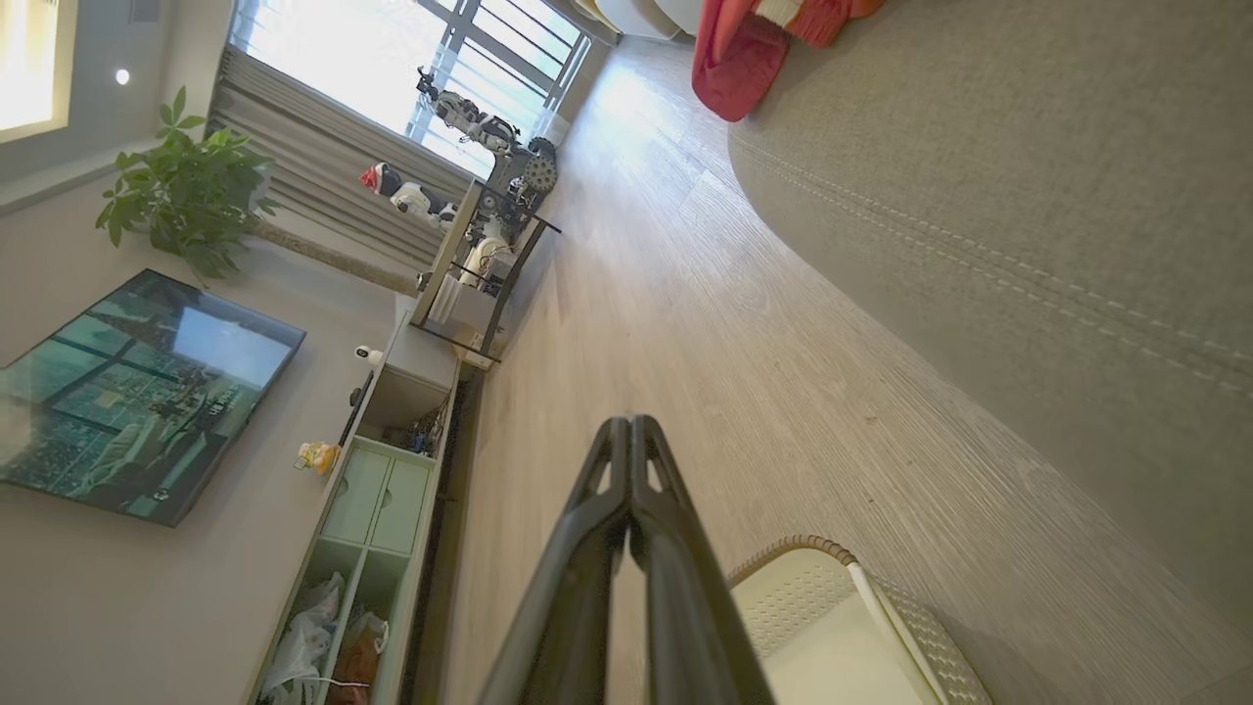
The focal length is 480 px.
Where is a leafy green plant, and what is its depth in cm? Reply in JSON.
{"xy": [186, 197], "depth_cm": 288.4}
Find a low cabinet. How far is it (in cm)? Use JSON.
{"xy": [382, 500], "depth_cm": 174.4}
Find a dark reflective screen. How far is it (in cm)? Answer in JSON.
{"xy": [146, 391], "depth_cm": 195.7}
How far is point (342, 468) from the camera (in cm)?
171.2
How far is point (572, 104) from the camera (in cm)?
342.5
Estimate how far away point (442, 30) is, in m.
3.21
